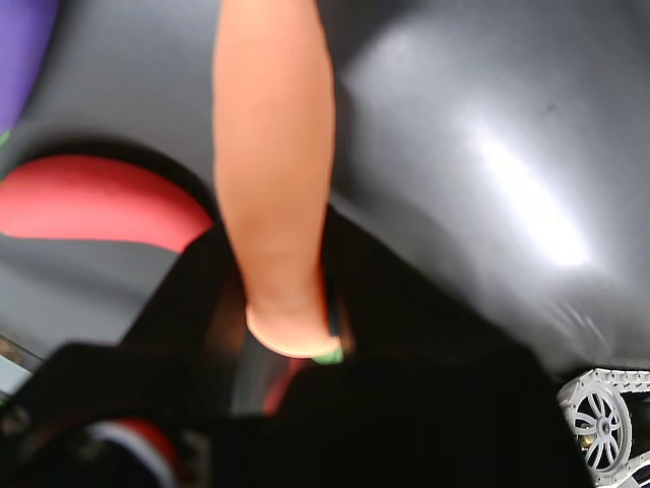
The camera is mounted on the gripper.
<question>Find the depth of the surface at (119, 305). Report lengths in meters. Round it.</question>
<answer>~0.27 m.</answer>
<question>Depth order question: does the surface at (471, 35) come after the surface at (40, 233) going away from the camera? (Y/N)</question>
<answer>N.</answer>
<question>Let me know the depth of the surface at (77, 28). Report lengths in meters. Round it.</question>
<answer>~0.12 m.</answer>
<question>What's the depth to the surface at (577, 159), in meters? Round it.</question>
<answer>~0.15 m.</answer>
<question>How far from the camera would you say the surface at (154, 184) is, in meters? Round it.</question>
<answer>~0.16 m.</answer>
